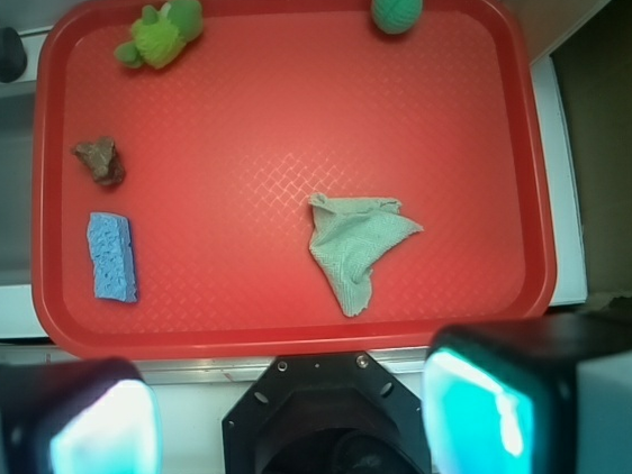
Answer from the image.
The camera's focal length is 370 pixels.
Can you tell how far pixel <409, 329> is from the camera? No need to be exact.
287 millimeters.
Pixel <232, 101> is how far from the camera? No need to be exact.
311 millimeters.
Estimate the distance between the camera and pixel <75, 307>. No need to be exact.
280 millimeters.
How far is pixel <371, 80> to pixel <227, 212>? No need to be exact.
166 millimeters.
What's the distance to pixel <227, 212> from the camera position? No need to be exact.
300 millimeters.
Pixel <371, 80> is how far from the camera? No need to be exact.
319 millimeters.
What's the depth of pixel <30, 83> in this frame? No need to be exact.
309 millimeters.
What's the camera depth reading for pixel <368, 238>? No need to be exact.
293 millimeters.
